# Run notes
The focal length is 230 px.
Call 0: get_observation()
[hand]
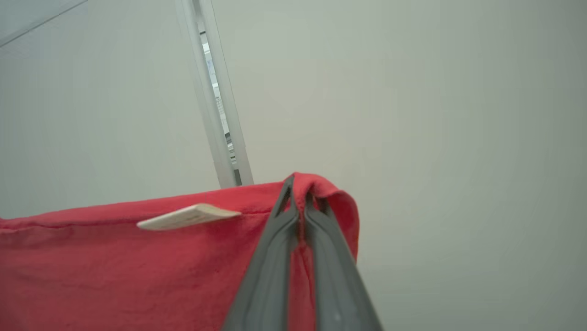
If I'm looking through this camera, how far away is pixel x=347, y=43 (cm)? 48.0
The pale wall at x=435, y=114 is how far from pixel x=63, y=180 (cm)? 96.7
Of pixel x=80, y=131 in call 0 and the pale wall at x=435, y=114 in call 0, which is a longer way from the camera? pixel x=80, y=131 in call 0
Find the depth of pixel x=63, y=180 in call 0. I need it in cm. 61.2
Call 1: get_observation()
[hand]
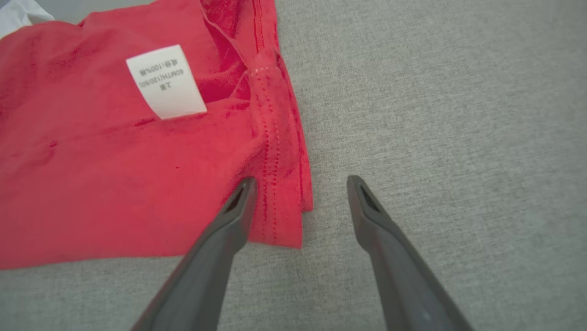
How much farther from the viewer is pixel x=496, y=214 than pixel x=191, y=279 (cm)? 4.9
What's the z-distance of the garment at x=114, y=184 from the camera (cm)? 13.3
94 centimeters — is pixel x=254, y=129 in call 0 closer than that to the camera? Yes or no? yes
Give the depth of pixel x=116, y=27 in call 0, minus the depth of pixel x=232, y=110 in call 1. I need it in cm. 42.1
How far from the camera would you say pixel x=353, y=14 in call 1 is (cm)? 17.0
